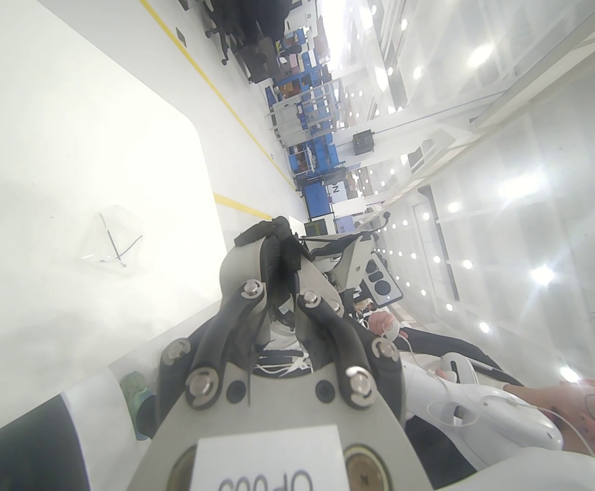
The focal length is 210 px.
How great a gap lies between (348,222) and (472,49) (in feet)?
13.868

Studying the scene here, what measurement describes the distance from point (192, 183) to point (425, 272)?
293.57 inches

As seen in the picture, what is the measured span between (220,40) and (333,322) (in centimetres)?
425.2

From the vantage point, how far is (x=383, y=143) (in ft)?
16.696

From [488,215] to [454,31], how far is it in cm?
364.0

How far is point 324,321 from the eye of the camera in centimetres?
8.2

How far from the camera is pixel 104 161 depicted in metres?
0.380

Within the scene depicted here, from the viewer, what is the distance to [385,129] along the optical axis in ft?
15.808

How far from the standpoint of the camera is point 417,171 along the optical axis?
553.4 cm

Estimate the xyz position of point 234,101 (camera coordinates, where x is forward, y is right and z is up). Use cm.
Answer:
(299.1, -74.4, 206.2)

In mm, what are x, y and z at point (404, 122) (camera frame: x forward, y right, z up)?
(4678, 2665, 2741)

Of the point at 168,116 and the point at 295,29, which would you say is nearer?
the point at 168,116

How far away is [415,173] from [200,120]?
567.2 cm

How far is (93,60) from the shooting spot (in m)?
0.397

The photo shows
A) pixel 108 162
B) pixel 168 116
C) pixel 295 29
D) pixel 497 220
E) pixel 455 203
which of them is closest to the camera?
pixel 108 162

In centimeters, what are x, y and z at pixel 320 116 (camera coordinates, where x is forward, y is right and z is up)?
(495.1, 82.3, 305.8)

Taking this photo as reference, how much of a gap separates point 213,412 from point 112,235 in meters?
0.429

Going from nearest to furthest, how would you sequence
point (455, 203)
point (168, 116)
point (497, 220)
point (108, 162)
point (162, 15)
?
point (108, 162) < point (168, 116) < point (162, 15) < point (497, 220) < point (455, 203)

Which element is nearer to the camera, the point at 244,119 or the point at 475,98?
the point at 244,119

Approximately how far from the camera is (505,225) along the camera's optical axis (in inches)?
159.86

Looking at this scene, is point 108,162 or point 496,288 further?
point 496,288

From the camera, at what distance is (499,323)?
4.386m

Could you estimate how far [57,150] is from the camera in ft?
1.038
